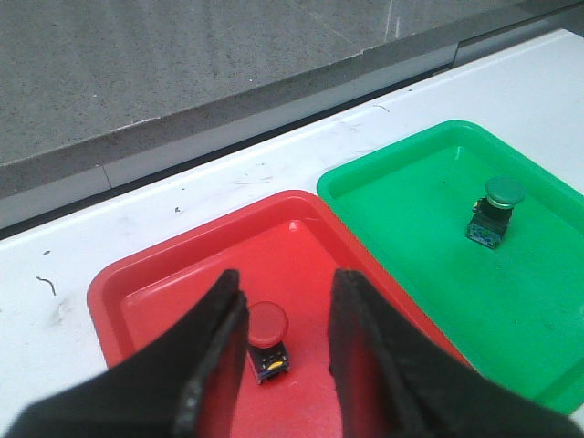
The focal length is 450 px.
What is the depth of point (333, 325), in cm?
11.7
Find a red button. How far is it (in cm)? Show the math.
Location: (268, 319)
Endpoints: (268, 301), (268, 347)
Apparent span = 347 - 301 = 46 px
Physical span ≈ 3.6 cm
Distance = focal length × physical span / apparent span = 450 × 3.6 / 46 = 35.2 cm
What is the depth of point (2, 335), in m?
0.431
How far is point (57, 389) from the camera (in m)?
0.394
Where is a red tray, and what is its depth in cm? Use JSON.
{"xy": [286, 244], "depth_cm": 50.5}
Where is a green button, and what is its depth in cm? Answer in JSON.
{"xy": [505, 192], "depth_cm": 49.4}
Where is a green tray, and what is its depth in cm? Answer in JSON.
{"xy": [507, 303], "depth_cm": 45.3}
